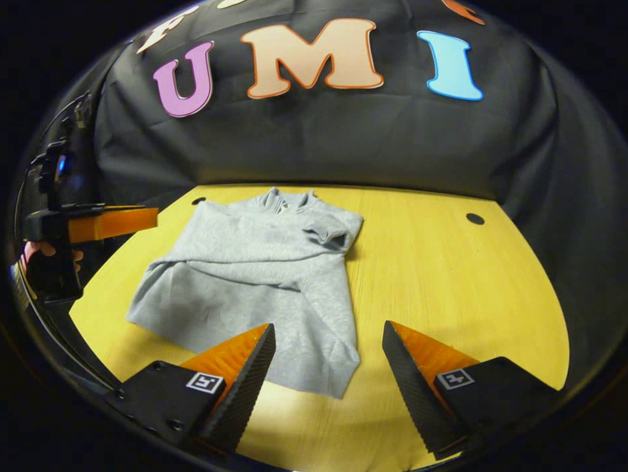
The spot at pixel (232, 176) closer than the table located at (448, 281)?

No.

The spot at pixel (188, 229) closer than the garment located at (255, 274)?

No.

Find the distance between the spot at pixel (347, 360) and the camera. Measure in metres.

0.209m.

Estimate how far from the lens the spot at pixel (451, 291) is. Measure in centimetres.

27.2cm.

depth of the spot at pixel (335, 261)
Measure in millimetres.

327mm.

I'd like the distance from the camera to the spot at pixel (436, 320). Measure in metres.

0.236m.

